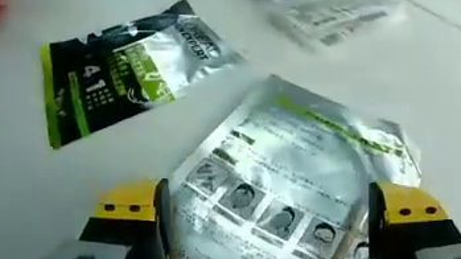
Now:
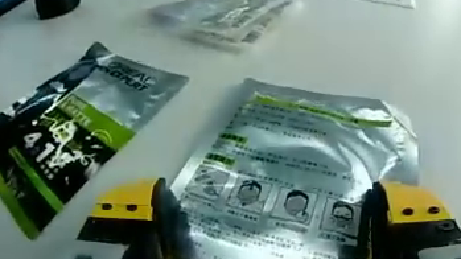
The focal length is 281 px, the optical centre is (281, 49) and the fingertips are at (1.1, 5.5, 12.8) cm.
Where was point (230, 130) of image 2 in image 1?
[242, 128]
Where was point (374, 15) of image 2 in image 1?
out of view
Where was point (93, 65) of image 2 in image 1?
[173, 20]
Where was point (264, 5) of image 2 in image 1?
[355, 10]
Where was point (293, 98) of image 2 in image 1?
[313, 106]
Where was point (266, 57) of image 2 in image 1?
[335, 64]
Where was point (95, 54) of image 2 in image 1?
[179, 11]
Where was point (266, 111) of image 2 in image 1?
[282, 116]
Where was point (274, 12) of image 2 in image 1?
[364, 20]
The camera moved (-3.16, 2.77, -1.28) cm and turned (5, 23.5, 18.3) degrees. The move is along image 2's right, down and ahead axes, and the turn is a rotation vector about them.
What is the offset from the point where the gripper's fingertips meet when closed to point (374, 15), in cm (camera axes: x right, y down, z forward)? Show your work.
Match in image 1: out of view, so can't triangulate
Estimated depth ≈ 34.1 cm
Right of the camera ≈ 11.7 cm
Down from the camera ≈ -4.4 cm
From the fingertips = (right, down, depth) − fingertips = (11.7, -4.4, 34.1) − (1.1, 5.5, 12.8) = (10.6, -9.9, 21.3) cm
If I closed now, would that point be between the fingertips? no
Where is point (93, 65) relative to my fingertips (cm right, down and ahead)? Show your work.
Match in image 1: (173, 20)
Lens distortion: too large to triangulate
Estimated depth ≈ 20.0 cm
Right of the camera ≈ -16.1 cm
Down from the camera ≈ 1.3 cm
From the fingertips = (right, down, depth) − fingertips = (-16.1, 1.3, 20.0) − (1.1, 5.5, 12.8) = (-17.2, -4.2, 7.2) cm
If I closed now, would that point be between the fingertips? no
